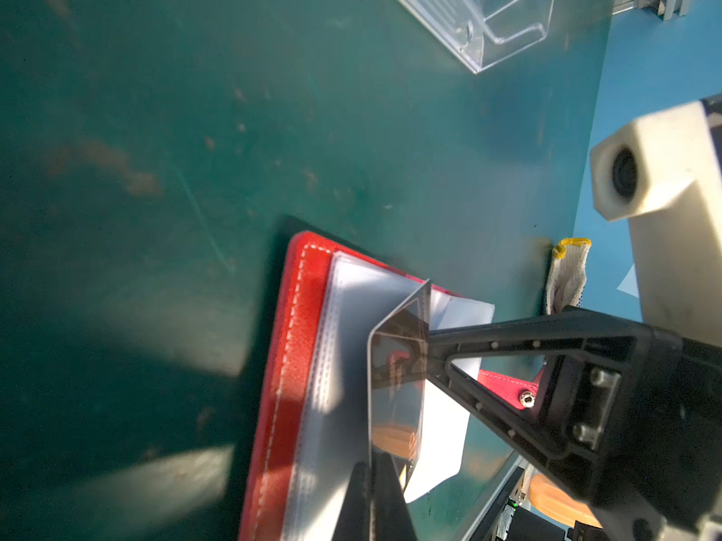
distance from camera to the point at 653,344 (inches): 4
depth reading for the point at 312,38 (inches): 3
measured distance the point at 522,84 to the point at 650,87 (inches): 18
